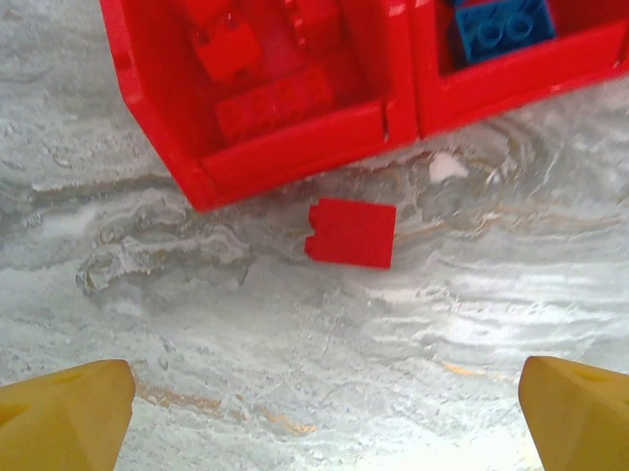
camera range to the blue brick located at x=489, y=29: 8.1 inches
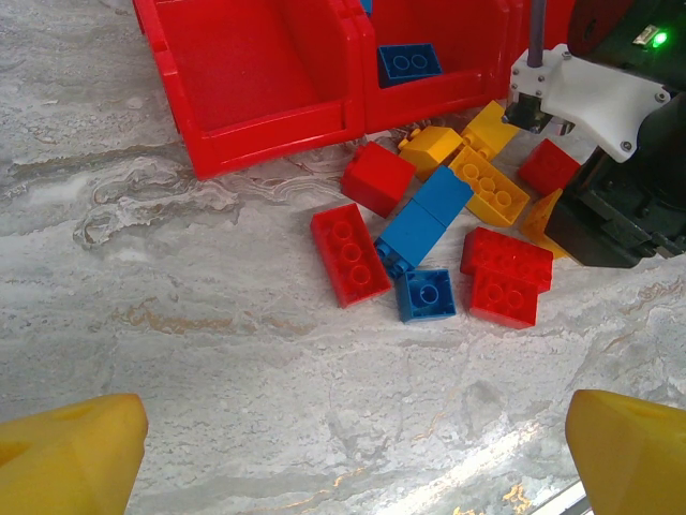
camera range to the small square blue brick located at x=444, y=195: 11.6 inches
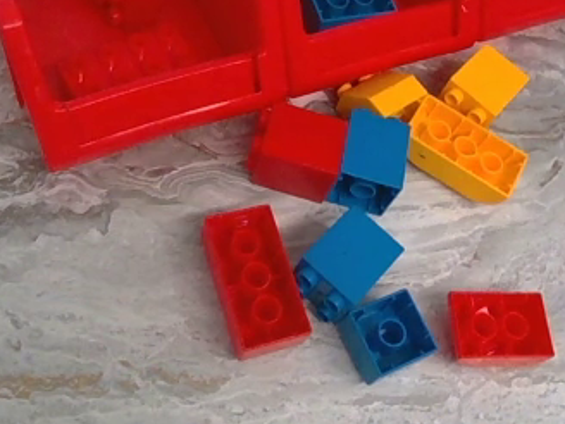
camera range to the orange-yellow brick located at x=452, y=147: 14.0 inches
